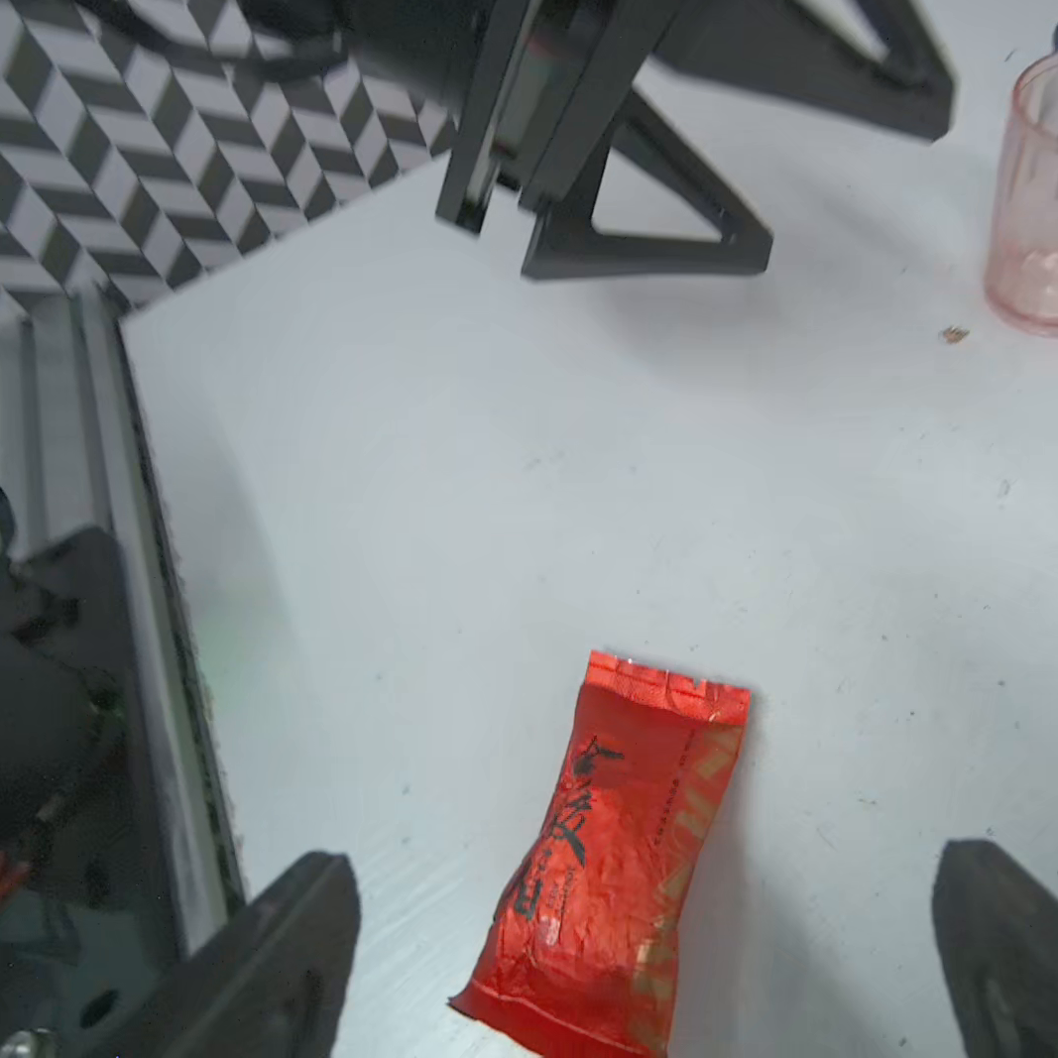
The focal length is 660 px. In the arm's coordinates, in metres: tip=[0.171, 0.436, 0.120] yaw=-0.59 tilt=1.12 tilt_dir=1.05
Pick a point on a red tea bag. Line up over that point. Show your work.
Red tea bag: pixel (614, 857)
Going straight down, the gripper lands at: (647, 934)
Error right in the image ≈ -0.008 m
Error up in the image ≈ 0.016 m
Image right, in the arm's axes = (cos(yaw), sin(yaw)) = (cos(-0.59), sin(-0.59)) = (0.831, -0.556)
Image up, in the arm's axes = (-sin(yaw), cos(yaw)) = (0.556, 0.831)
Move = error right × image right + error up × image up = -0.008 × (0.831, -0.556) + 0.016 × (0.556, 0.831) = (0.002, 0.018) m
Target = tip + move = (0.171, 0.436) + (0.002, 0.018) = (0.173, 0.454) m
Distance to move = √(0.002² + 0.018²) = 0.018 m
Lined up to begin with (within 0.02 m)? 0.018 < 0.02, so yes
